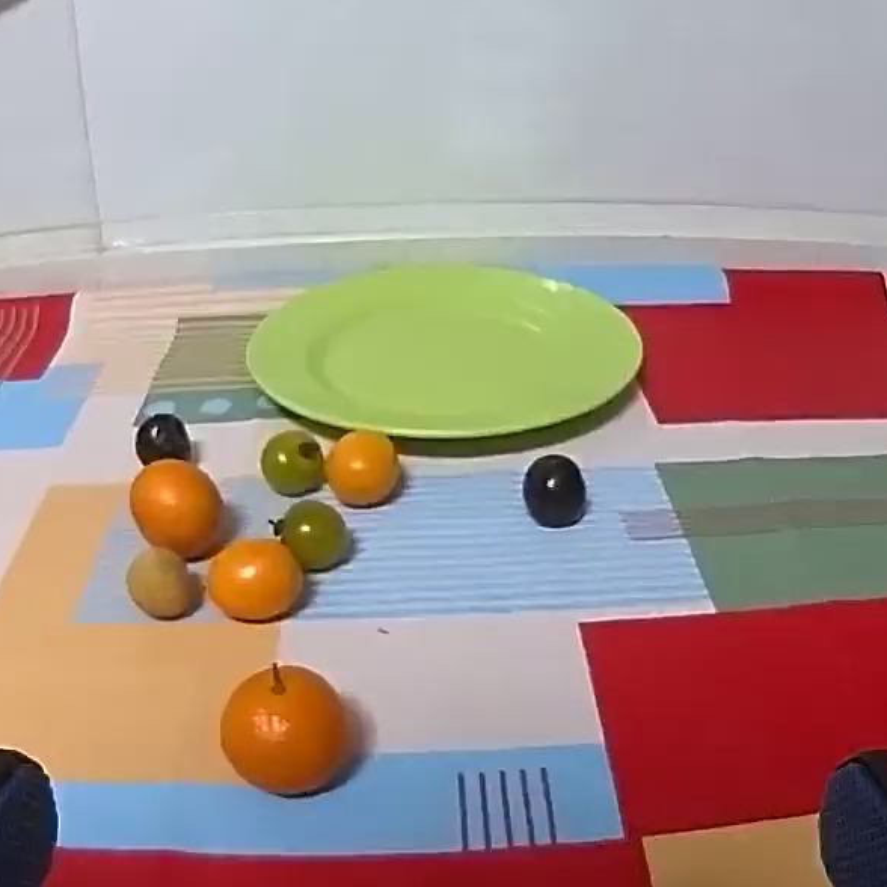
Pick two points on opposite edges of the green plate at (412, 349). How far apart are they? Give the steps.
Physical size ≈ 21.8 cm
Opposite edges: (248, 352), (641, 352)
Size in pixels = 641 - 248 = 393 px
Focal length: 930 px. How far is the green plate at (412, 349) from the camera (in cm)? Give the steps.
Distance from the camera = focal length × physical size / size in pixels = 930 × 21.8 / 393 = 51.6 cm
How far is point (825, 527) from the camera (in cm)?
39.2
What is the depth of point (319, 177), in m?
0.590
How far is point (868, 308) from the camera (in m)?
0.590
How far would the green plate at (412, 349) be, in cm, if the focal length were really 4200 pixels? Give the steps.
Distance from the camera = focal length × physical size / size in pixels = 4200 × 21.8 / 393 = 233.0 cm
